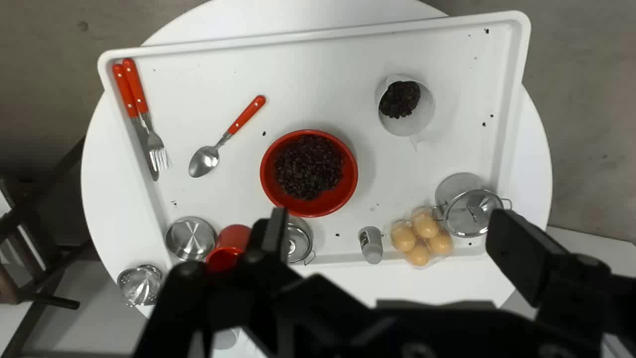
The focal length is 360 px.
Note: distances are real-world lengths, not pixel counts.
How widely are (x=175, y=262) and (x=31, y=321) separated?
2.874ft

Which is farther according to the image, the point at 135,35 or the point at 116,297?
the point at 116,297

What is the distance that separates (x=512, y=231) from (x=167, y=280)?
12.5cm

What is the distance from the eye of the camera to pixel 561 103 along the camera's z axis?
136.6cm

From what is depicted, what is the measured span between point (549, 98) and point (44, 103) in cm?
192.0

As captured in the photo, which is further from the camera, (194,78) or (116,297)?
(116,297)

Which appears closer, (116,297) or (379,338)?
(379,338)

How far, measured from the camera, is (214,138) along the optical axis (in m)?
0.636

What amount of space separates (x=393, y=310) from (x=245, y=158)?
58.1 cm

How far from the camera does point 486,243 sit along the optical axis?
0.532 ft

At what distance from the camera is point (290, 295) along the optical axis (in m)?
0.091

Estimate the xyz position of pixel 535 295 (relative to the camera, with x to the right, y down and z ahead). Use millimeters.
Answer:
(76, 41, 128)

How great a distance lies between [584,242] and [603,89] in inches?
26.38

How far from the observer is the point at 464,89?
58.7 centimetres

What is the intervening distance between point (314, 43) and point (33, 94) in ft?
4.516

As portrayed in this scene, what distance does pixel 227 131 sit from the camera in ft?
2.053

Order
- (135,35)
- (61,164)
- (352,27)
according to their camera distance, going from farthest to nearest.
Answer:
1. (135,35)
2. (61,164)
3. (352,27)

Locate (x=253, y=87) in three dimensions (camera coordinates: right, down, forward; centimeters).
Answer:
(-10.4, -14.9, 59.4)

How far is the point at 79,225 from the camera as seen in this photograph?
5.489ft

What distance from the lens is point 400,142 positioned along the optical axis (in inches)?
24.87

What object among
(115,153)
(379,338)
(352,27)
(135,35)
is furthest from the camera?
(135,35)

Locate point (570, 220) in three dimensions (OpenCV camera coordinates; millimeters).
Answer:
(1119, 182, 1612)

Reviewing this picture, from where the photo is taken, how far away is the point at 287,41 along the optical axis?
54.5 cm
